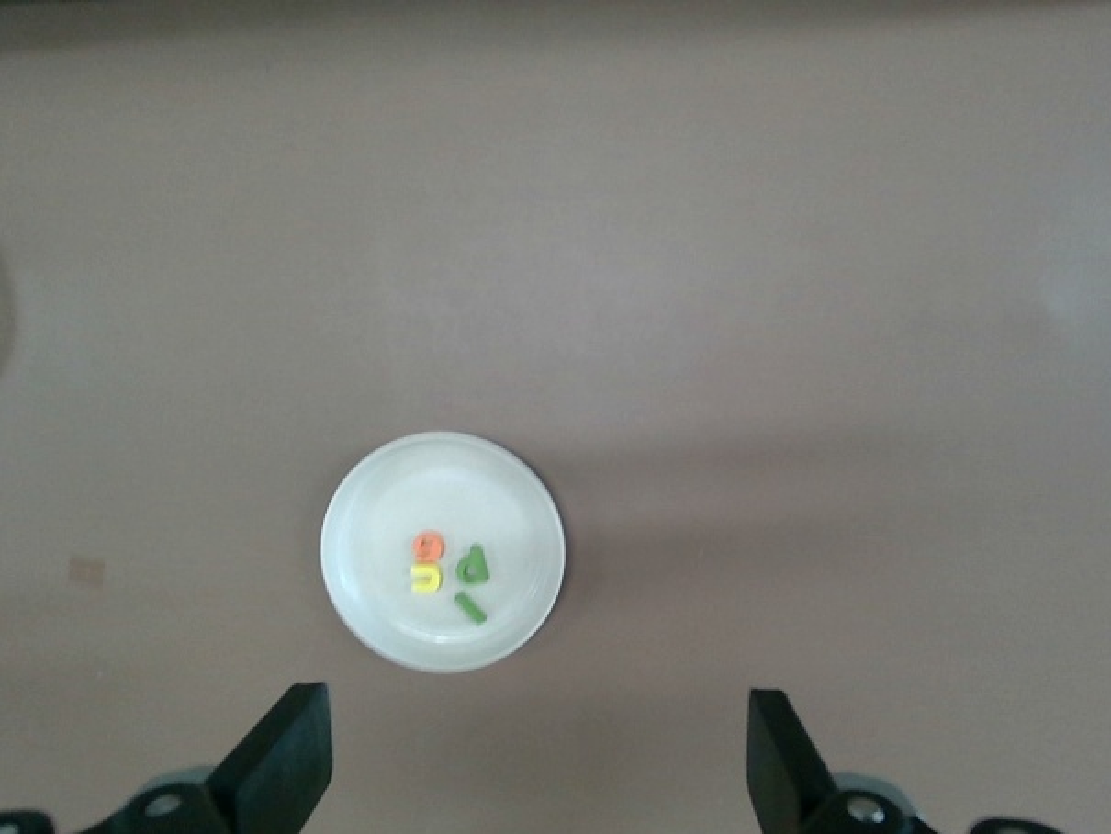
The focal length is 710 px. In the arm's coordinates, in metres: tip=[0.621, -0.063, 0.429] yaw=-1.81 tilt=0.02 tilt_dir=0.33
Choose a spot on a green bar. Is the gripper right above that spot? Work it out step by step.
Green bar: pixel (463, 597)
Spot straight below the gripper: (581, 466)
Offset right in the picture ≈ -0.101 m
Offset up in the picture ≈ -0.109 m
Picture right, in the arm's axes = (cos(yaw), sin(yaw)) = (cos(-1.81), sin(-1.81)) = (-0.237, -0.972)
Picture up, in the arm's axes = (-sin(yaw), cos(yaw)) = (0.972, -0.237)
Move = offset right × picture right + offset up × picture up = -0.101 × (-0.237, -0.972) + (-0.109) × (0.972, -0.237) = (-0.082, 0.124) m
Target = tip + move = (0.621, -0.063) + (-0.082, 0.124) = (0.539, 0.061) m
Distance to move = √((-0.082)² + 0.124²) = 0.149 m
Lined up (within 0.02 m)? 0.149 ≥ 0.02, so no
